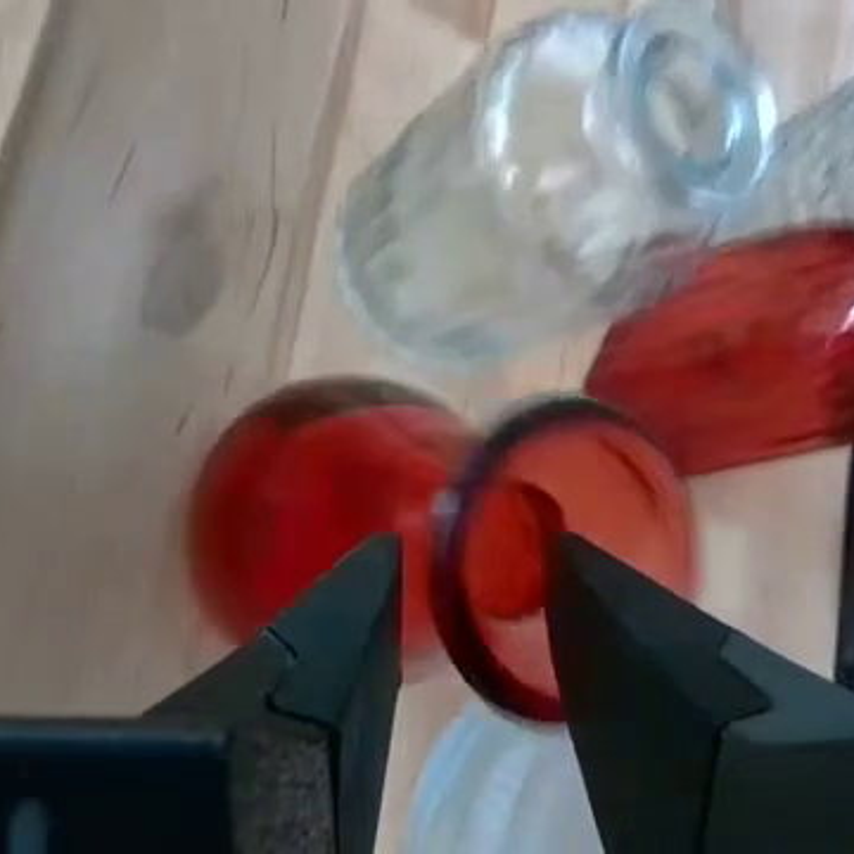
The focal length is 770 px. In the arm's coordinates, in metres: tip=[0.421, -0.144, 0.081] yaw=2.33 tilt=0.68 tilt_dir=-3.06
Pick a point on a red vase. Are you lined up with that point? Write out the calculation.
Red vase: pixel (821, 328)
Going straight down, the gripper lands at: (484, 566)
Offset right in the picture ≈ 0.108 m
Offset up in the picture ≈ 0.054 m
Picture right, in the arm's axes = (cos(yaw), sin(yaw)) = (cos(2.33), sin(2.33)) = (-0.688, 0.725)
Picture up, in the arm's axes = (-sin(yaw), cos(yaw)) = (-0.725, -0.688)
Move = offset right × picture right + offset up × picture up = 0.108 × (-0.688, 0.725) + 0.054 × (-0.725, -0.688) = (-0.113, 0.041) m
New position = tip + move = (0.421, -0.144) + (-0.113, 0.041) = (0.308, -0.103) m
Distance to move = √((-0.113)² + 0.041²) = 0.120 m
Lined up (within 0.02 m)? 0.120 ≥ 0.02, so no
